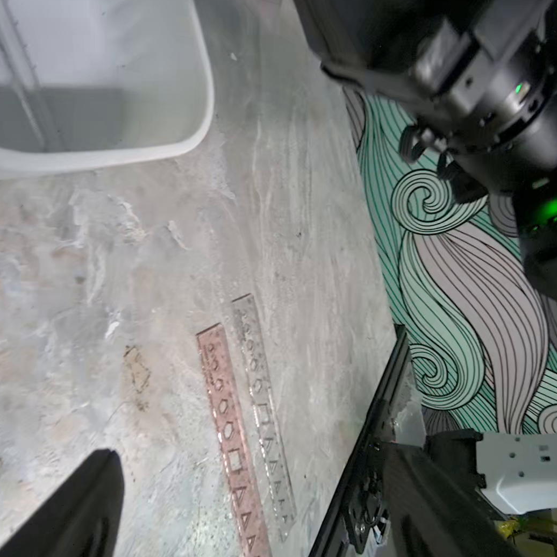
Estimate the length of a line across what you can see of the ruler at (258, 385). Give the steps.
Real size ≈ 21.0 cm
Opposite edges: (241, 297), (288, 531)
Size in the image = √((288 - 241)² + (531 - 297)²) = 239 px
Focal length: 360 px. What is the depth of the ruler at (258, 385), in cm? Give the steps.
Depth = focal length × real size / size in the image = 360 × 21.0 / 239 = 31.6 cm
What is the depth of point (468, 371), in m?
0.723
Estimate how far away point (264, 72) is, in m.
0.406
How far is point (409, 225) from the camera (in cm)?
69.2
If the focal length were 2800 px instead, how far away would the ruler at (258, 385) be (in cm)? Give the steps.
Depth = focal length × real size / size in the image = 2800 × 21.0 / 239 = 246.0 cm
